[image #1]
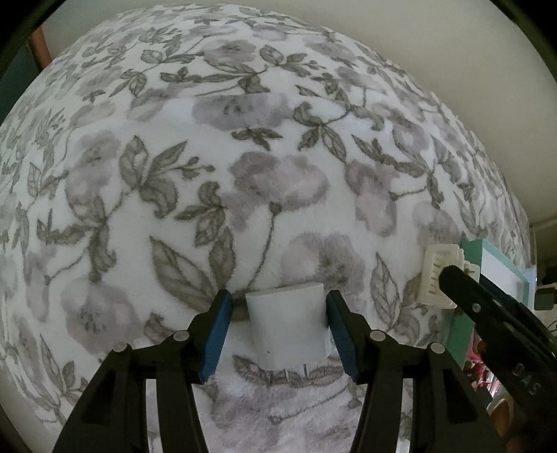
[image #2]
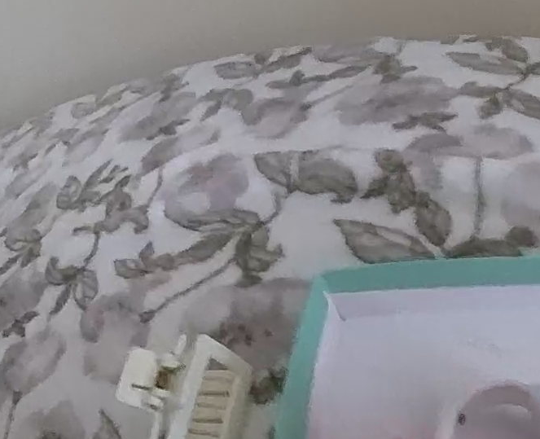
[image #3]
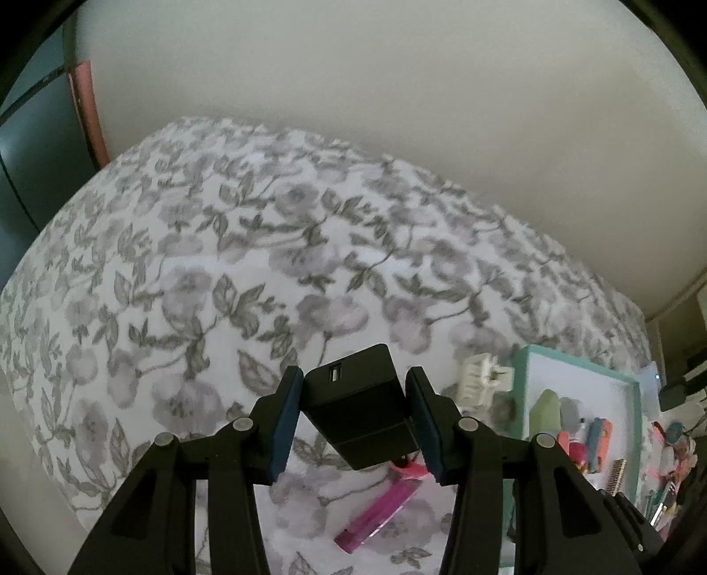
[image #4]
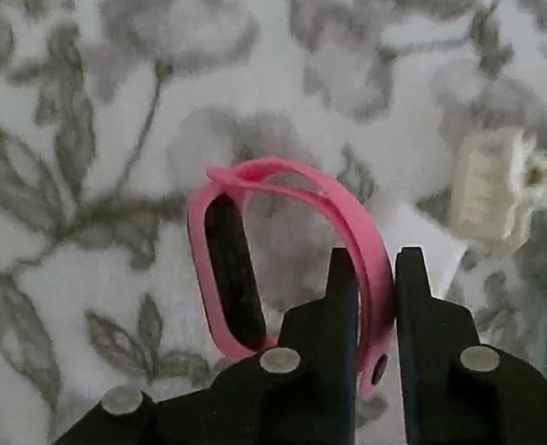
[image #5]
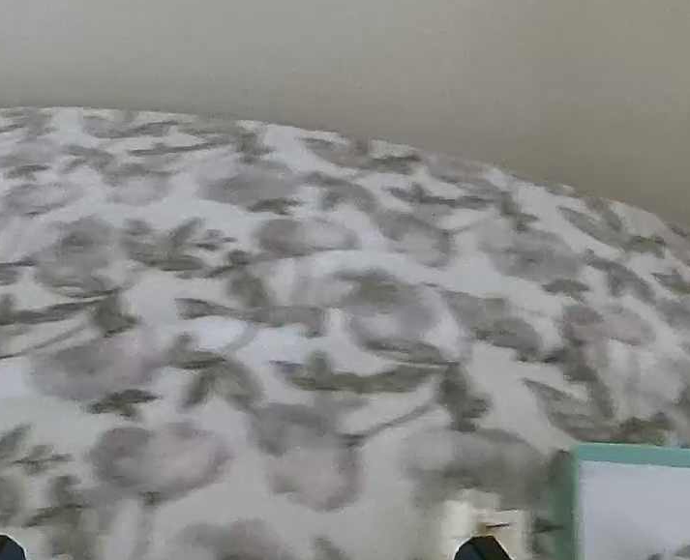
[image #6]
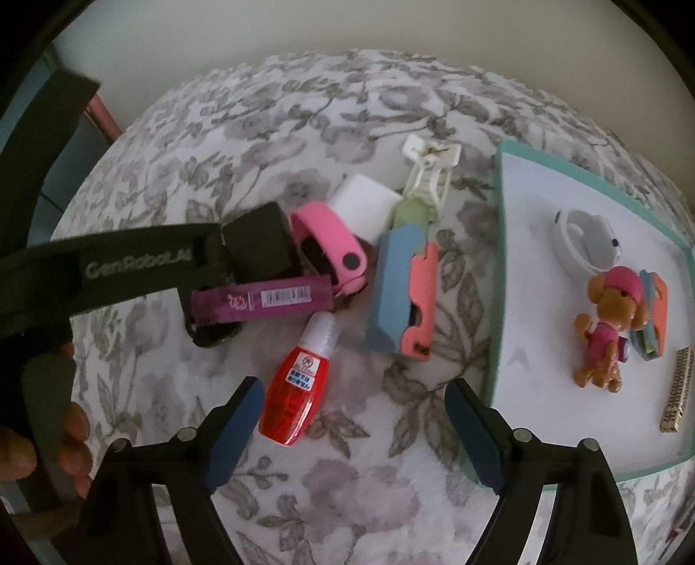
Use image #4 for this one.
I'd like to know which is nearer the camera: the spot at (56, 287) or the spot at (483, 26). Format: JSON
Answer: {"estimate": "spot at (56, 287)"}
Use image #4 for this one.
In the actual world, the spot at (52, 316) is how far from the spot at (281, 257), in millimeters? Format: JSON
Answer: {"estimate_mm": 90}
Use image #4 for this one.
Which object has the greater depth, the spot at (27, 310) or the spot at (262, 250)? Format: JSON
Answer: {"estimate": "spot at (262, 250)"}
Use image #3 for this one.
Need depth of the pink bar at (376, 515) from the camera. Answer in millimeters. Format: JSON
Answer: {"estimate_mm": 169}
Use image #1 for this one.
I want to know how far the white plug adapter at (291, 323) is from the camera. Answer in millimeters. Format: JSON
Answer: {"estimate_mm": 104}
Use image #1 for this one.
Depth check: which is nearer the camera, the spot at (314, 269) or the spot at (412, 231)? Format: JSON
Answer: {"estimate": "spot at (314, 269)"}
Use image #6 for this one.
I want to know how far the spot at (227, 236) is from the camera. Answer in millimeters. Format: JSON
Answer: {"estimate_mm": 155}
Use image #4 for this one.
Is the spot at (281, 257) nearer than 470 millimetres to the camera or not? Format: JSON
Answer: {"estimate": true}
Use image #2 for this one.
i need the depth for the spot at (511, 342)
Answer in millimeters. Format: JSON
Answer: {"estimate_mm": 173}
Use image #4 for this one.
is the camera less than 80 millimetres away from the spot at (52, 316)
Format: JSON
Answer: {"estimate": false}
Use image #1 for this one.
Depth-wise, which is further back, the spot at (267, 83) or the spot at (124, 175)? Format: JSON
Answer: {"estimate": "spot at (267, 83)"}
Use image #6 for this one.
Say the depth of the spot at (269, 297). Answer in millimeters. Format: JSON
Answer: {"estimate_mm": 138}
